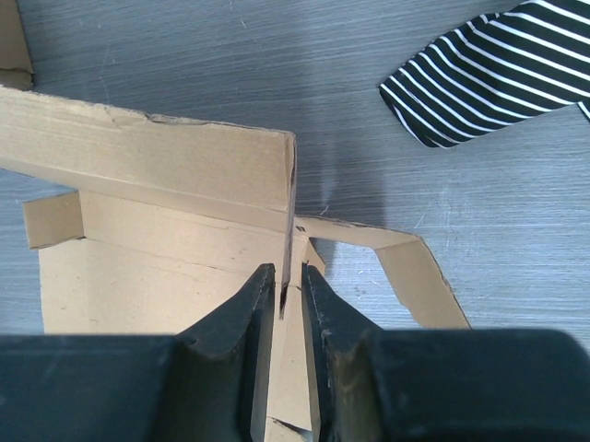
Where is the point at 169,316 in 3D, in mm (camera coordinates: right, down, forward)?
(-142, 107, 425)

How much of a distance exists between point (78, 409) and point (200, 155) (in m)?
0.149

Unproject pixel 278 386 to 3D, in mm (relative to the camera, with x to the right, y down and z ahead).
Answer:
(-13, 182, 408)

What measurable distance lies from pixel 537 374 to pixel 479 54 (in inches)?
11.92

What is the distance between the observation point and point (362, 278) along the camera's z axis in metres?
0.368

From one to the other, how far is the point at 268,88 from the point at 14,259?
406 millimetres

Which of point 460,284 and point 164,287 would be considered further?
point 164,287

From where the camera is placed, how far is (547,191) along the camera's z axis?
31.0 cm

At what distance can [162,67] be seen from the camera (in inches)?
14.17

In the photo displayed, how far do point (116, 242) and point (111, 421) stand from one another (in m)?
0.427

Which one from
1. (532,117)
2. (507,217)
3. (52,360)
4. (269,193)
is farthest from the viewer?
(507,217)

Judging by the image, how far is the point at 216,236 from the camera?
383mm

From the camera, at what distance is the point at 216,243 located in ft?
1.264

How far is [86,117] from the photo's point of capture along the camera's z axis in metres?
0.172

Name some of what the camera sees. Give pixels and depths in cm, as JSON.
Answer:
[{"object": "black-and-white striped cloth", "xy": [499, 74], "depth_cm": 26.0}]

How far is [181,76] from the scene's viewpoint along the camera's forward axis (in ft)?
1.174

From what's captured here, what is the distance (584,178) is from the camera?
0.988 ft

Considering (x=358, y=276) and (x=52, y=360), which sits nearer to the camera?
(x=52, y=360)
